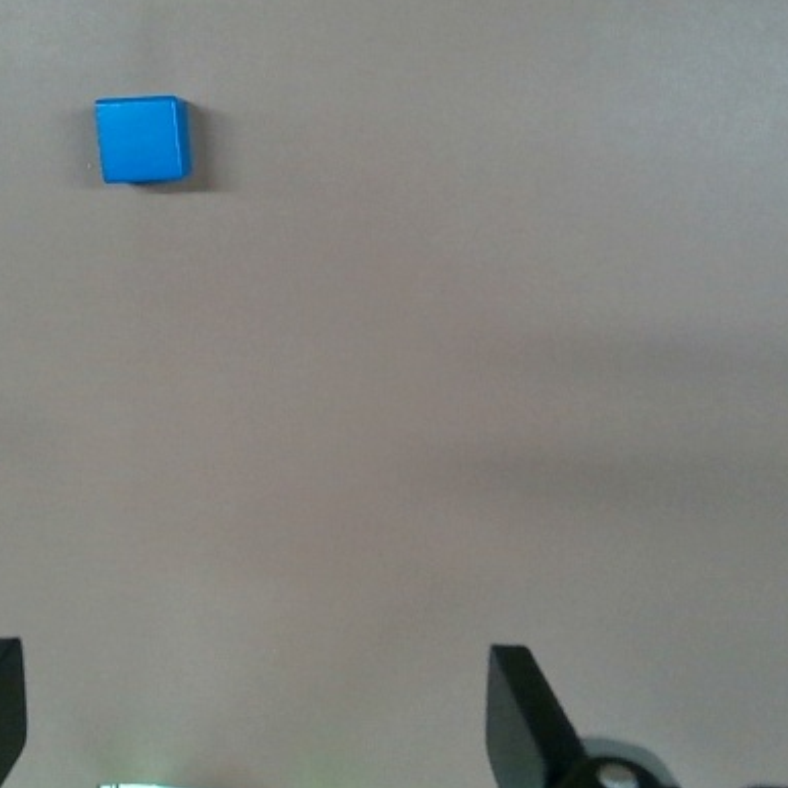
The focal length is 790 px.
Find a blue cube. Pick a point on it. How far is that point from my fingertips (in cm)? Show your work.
Where the fingertips would meet: pixel (265, 662), depth ≈ 16.4 cm
Blue cube: pixel (141, 131), depth ≈ 48.2 cm
Forward = object depth − fingertip depth = 48.2 − 16.4 = 31.8 cm
Right of the fingertips ≈ -9.6 cm
Down from the fingertips ≈ -20.8 cm
Distance = √(forward² + right² + down²) = √(31.8² + (-9.6)² + (-20.8)²) = 39.2 cm
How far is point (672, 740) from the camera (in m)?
0.67
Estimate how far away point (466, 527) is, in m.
0.61
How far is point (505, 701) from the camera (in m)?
0.13
